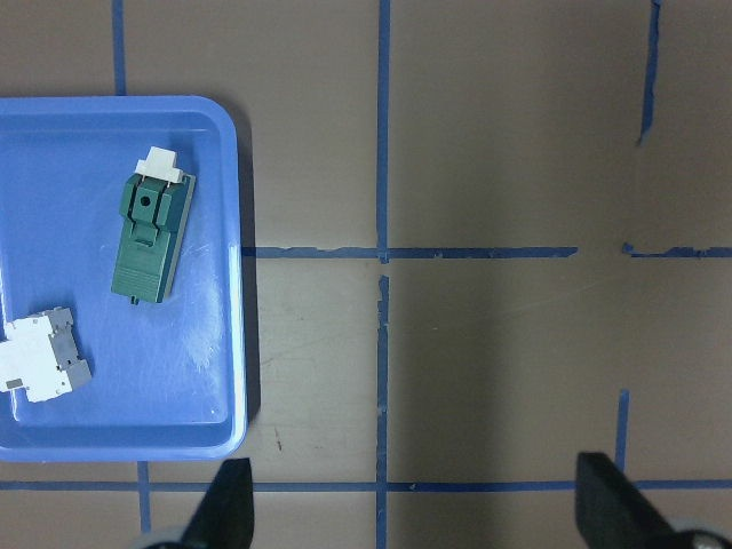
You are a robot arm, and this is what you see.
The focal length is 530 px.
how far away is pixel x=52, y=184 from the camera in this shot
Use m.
It's about 0.494 meters away.
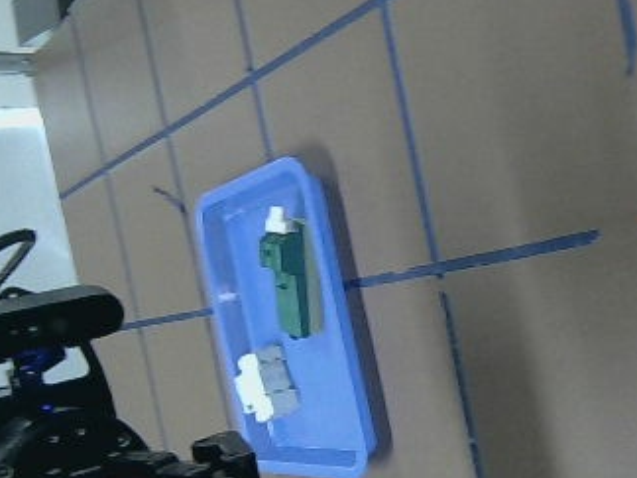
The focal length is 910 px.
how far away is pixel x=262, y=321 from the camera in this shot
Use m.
It's about 1.073 meters away.
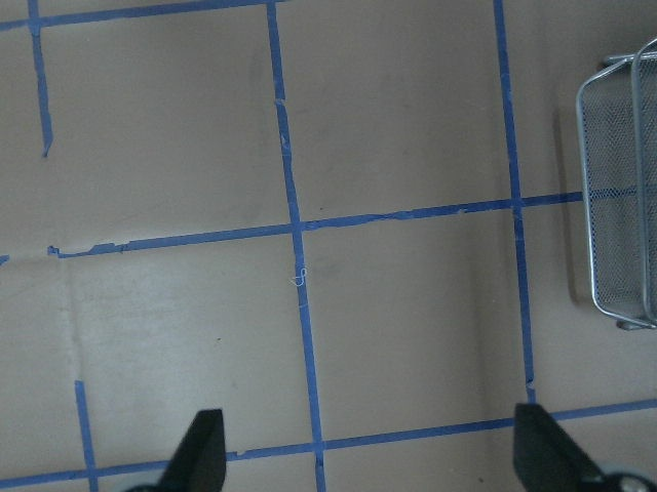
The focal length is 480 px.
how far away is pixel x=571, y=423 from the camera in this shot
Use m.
It's about 0.525 meters away.
